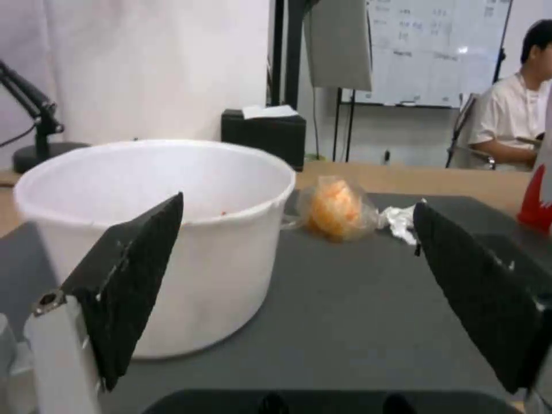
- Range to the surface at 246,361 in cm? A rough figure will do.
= 21
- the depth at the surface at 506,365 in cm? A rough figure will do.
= 8
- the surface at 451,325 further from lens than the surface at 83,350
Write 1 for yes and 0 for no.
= 1
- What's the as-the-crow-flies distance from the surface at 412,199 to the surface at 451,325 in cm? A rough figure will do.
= 34
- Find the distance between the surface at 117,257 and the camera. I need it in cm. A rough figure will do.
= 8
